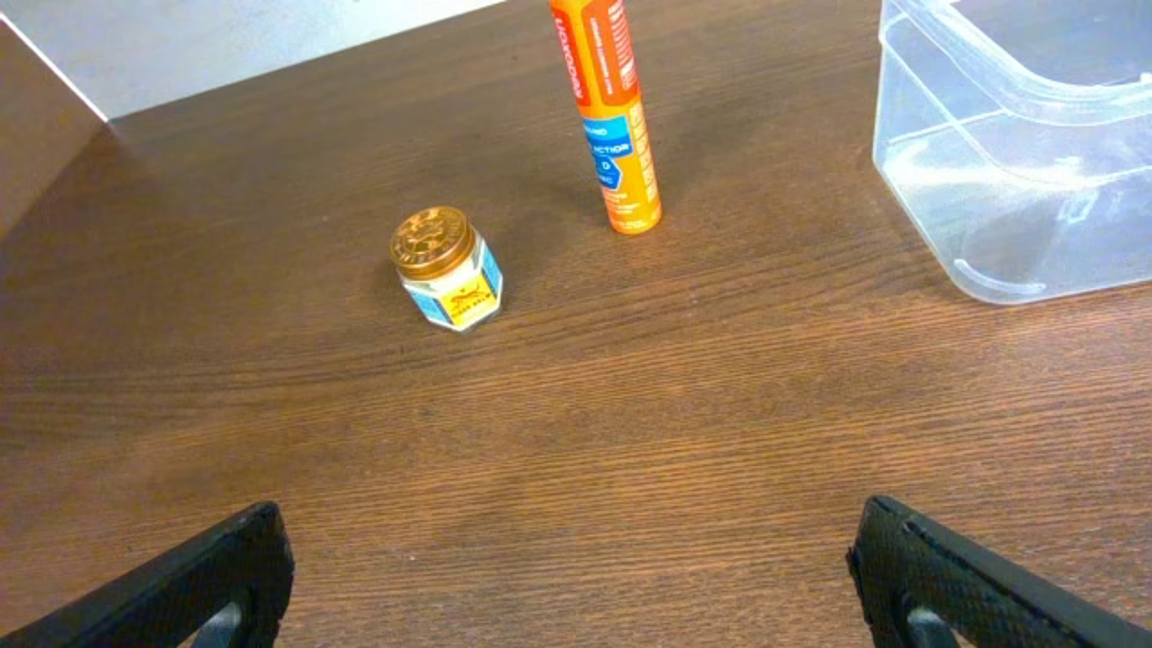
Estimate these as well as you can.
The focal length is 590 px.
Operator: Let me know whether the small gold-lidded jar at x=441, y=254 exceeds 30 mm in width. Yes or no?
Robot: yes
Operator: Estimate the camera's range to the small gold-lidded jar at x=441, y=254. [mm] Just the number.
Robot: 261
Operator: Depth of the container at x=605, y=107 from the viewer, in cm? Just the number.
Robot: 25.0
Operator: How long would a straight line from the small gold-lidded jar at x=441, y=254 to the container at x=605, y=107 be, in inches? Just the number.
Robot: 3.8
